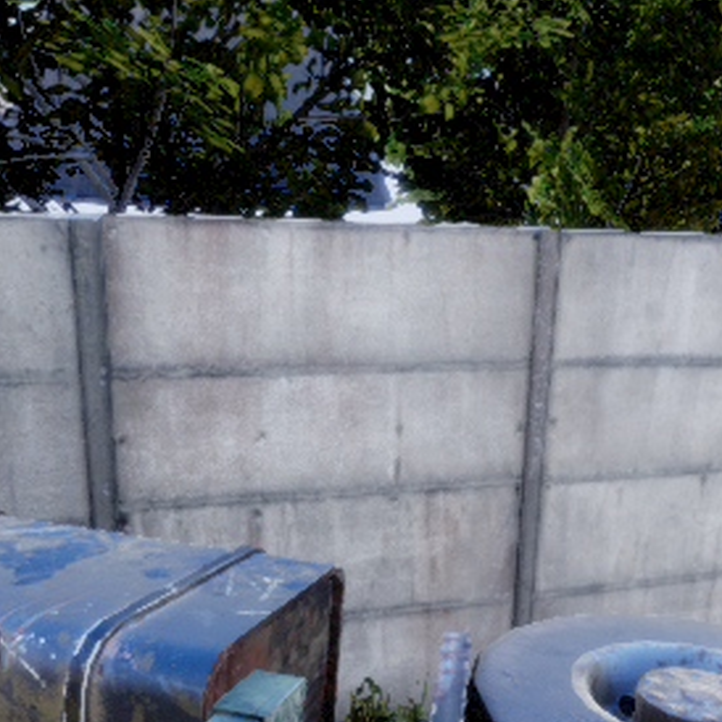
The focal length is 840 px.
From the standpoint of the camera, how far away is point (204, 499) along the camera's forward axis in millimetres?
5731

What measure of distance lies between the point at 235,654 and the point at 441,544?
438cm

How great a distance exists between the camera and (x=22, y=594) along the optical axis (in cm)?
205

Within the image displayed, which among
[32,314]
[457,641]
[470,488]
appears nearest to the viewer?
[457,641]

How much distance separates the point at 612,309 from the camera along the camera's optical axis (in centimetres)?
588

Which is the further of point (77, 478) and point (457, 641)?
point (77, 478)

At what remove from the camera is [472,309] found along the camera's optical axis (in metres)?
5.77

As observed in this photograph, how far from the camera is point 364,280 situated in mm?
5591

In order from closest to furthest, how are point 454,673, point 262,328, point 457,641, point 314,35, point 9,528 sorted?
point 454,673 < point 457,641 < point 9,528 < point 262,328 < point 314,35

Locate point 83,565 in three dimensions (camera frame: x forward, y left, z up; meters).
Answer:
(2.28, 0.69, -0.53)

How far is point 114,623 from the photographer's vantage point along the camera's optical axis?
6.06 ft

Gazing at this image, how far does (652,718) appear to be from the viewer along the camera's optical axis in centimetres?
208

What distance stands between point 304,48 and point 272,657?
5.77 meters

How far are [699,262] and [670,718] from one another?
4.54 m

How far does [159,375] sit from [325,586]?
3.35 m

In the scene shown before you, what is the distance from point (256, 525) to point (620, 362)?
283cm

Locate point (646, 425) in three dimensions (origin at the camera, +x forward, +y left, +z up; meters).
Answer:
(6.16, -2.20, -0.50)

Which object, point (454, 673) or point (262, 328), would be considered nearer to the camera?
point (454, 673)

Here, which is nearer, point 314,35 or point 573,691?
point 573,691

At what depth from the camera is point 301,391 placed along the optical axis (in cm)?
569

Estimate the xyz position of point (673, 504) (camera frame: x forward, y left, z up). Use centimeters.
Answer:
(638, -250, -115)

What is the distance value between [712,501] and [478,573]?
6.61ft

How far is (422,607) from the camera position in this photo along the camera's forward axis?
6.21 m
